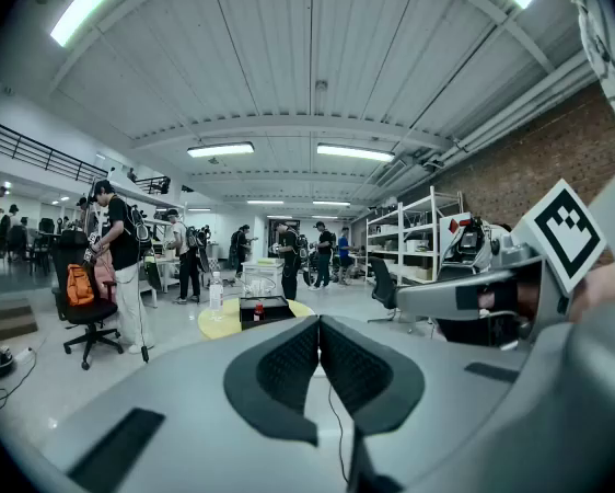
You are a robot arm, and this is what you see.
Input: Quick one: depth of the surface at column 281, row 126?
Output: It's about 191 centimetres away.
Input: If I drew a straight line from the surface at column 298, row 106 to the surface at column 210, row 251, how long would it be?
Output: About 492 centimetres apart.
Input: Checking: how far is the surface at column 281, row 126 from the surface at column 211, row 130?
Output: I get 106 centimetres.
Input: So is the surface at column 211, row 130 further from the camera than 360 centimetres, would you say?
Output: No.
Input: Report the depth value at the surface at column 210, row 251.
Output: About 506 centimetres from the camera.
